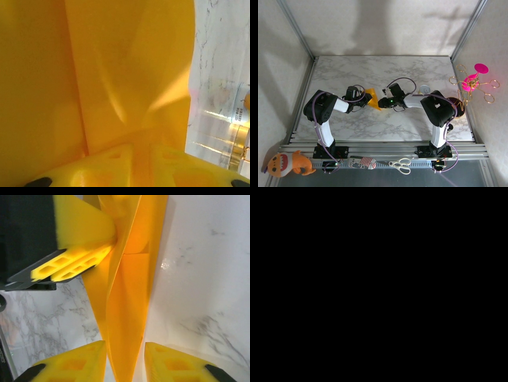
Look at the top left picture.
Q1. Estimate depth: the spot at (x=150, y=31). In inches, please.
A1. About 3.3 inches.

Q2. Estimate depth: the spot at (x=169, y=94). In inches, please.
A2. About 3.9 inches.

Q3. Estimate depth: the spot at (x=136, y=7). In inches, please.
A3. About 3.1 inches.

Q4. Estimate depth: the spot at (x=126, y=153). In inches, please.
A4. About 3.2 inches.

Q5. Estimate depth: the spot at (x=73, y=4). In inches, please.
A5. About 2.5 inches.

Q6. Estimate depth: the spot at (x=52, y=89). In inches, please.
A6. About 2.5 inches.

